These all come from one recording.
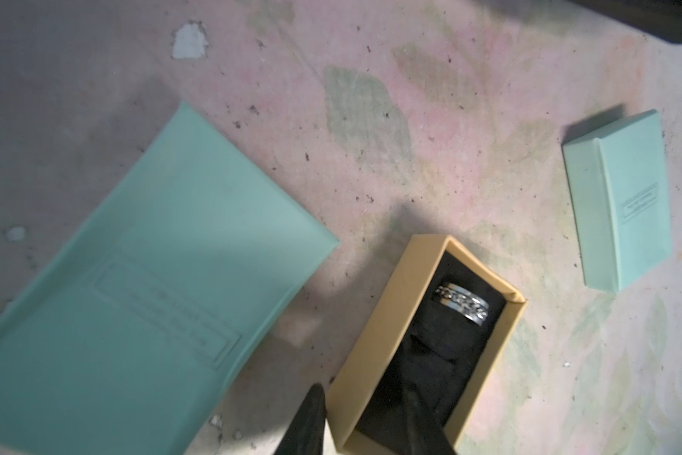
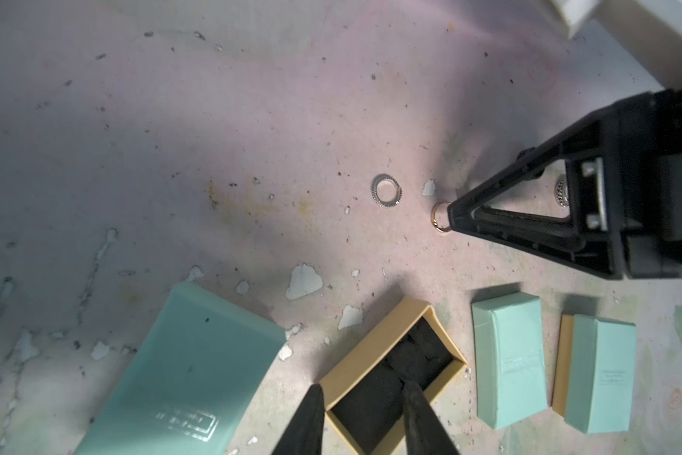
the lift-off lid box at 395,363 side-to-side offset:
1.8 centimetres right
